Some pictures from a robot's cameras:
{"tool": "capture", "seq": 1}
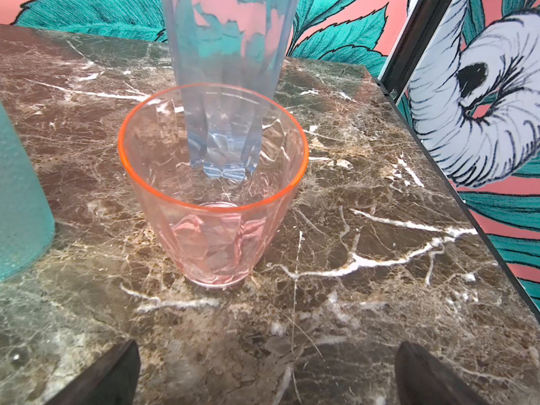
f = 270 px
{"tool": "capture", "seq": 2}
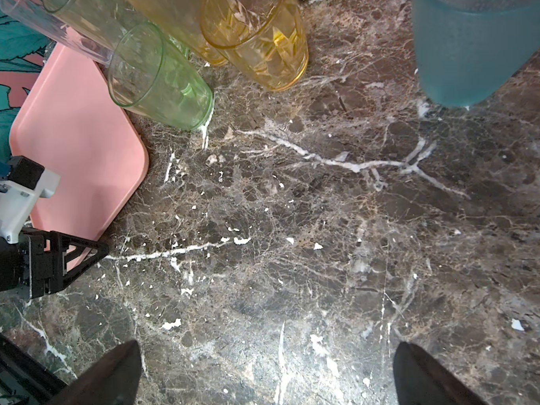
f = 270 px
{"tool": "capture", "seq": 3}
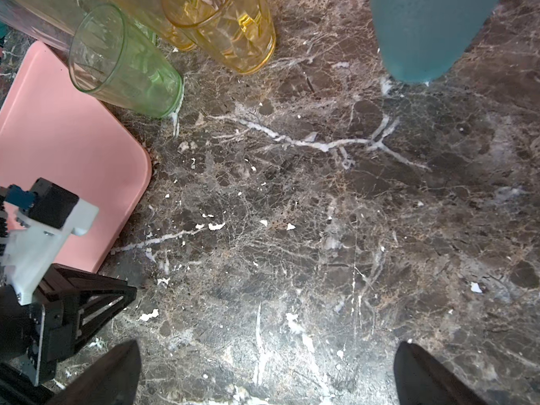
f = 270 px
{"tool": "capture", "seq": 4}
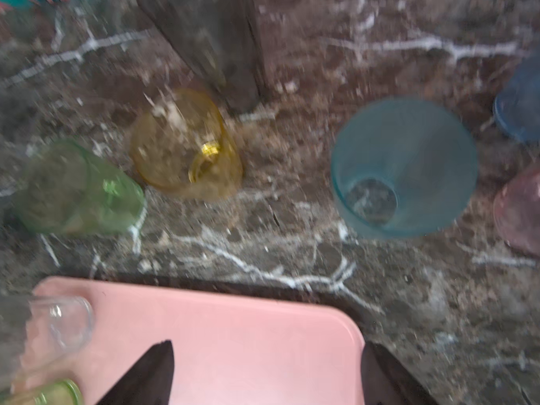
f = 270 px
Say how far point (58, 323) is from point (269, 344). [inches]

8.3 in

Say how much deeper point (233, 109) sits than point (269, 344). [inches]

2.1 in

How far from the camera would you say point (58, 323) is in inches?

10.2 in

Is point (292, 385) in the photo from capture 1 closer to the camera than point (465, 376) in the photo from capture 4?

yes

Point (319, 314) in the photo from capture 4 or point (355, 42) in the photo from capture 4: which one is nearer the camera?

point (319, 314) in the photo from capture 4

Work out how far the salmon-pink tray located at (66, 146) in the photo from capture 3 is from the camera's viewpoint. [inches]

15.7 in

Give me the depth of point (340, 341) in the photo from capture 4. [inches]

9.7 in

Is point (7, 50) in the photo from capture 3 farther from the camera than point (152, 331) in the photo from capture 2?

yes

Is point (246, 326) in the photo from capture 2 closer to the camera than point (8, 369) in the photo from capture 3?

yes

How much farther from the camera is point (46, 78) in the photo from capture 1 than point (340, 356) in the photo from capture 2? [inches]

1.7 in

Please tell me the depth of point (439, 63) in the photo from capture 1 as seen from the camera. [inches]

15.2 in

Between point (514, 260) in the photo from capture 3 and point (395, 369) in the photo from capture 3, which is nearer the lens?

point (395, 369) in the photo from capture 3

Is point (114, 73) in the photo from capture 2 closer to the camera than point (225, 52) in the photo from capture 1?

no

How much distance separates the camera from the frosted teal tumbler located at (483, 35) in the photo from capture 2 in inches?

5.2 in

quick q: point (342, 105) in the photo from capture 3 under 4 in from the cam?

no

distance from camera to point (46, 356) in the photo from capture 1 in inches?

5.3 in

